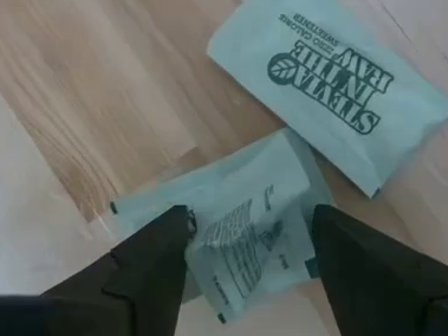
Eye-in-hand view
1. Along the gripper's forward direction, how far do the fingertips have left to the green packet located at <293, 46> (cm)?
Looks like 1.6 cm.
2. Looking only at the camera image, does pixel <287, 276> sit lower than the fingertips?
Yes.
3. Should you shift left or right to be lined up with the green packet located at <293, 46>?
right
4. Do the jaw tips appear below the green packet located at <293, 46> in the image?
Yes.
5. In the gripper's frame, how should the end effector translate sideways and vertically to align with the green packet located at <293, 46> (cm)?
It's 1.2 cm to the right and 4.6 cm up.
